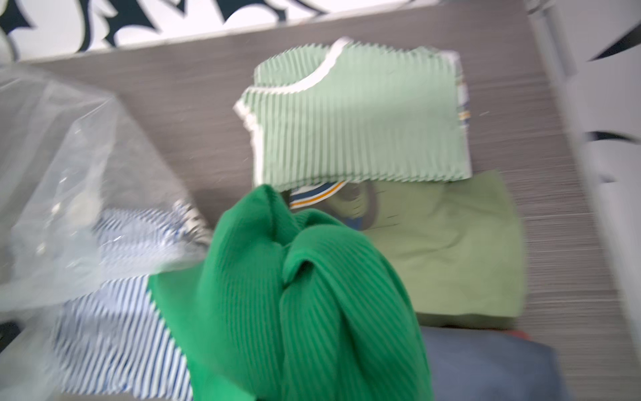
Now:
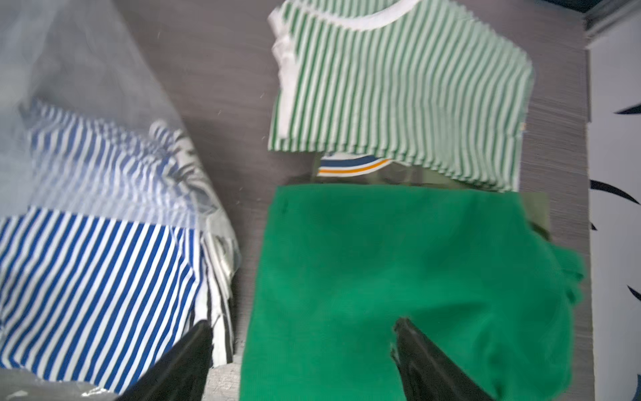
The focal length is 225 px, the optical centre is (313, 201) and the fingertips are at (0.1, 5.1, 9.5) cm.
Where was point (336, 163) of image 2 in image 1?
[303, 195]
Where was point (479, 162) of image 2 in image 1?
[424, 161]
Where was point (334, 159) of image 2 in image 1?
[301, 193]
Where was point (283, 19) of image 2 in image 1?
[245, 104]
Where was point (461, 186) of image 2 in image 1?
[418, 185]
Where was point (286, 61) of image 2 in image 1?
[253, 132]
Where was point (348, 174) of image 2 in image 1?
[314, 201]
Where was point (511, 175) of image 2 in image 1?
[459, 163]
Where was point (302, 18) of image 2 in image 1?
[259, 98]
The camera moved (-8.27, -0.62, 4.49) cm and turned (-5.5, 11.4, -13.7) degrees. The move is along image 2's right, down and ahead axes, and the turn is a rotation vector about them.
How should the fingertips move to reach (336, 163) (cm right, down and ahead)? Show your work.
Same point in image 1: (303, 195)
Lens distortion: small
Corrected for the turn = (303, 195) rotated by (5.5, -11.4, 13.7) degrees = (262, 165)
Disparity in x = 262 − 336 = -74 px
Pixels from centre = 262 − 313 = -51 px
Depth = (focal length × move right − pixels from centre × move ahead) ÷ disparity = (225 × (-8.27) − (-51) × 4.49) ÷ (-74) = (-1860.75 − (-228.99)) ÷ (-74) = -1631.76 ÷ (-74) = 22.1 cm
Right of the camera ≈ 2.2 cm
Down from the camera ≈ -3.4 cm
From the fingertips = (right, down, depth) − fingertips = (2.2, -3.4, 22.1) − (0.1, 5.1, 9.5) = (2.1, -8.5, 12.6) cm
Would the fingertips close on that exact spot? no
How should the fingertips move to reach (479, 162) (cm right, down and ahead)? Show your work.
Same point in image 1: (424, 161)
Lens distortion: small
Corrected for the turn = (424, 161) rotated by (5.5, -11.4, 13.7) degrees = (382, 163)
Disparity in x = 382 − 479 = -97 px
Pixels from centre = 382 − 313 = 69 px
Depth = (focal length × move right − pixels from centre × move ahead) ÷ disparity = (225 × (-8.27) − 69 × 4.49) ÷ (-97) = (-1860.75 − 309.81) ÷ (-97) = -2170.56 ÷ (-97) = 22.4 cm
Right of the camera ≈ 16.5 cm
Down from the camera ≈ -3.6 cm
From the fingertips = (right, down, depth) − fingertips = (16.5, -3.6, 22.4) − (0.1, 5.1, 9.5) = (16.4, -8.7, 12.9) cm
Would the fingertips close on that exact spot? no
